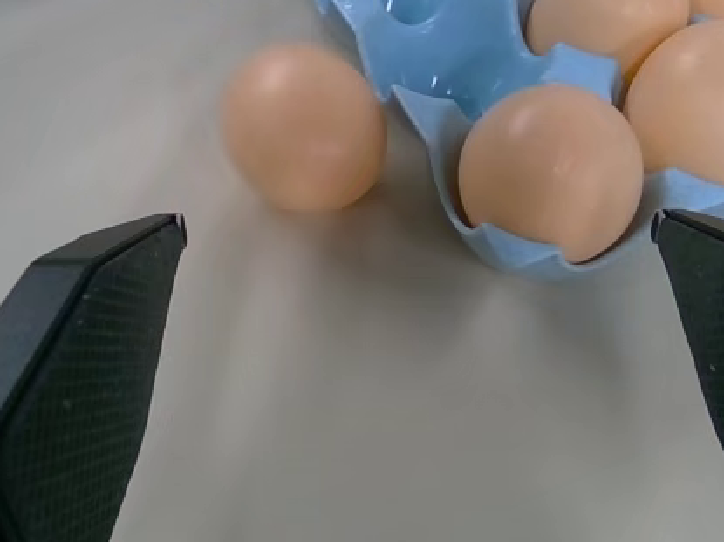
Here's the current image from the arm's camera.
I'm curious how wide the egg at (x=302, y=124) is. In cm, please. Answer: 4.4 centimetres
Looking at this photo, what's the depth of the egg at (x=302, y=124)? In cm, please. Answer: 16.3 centimetres
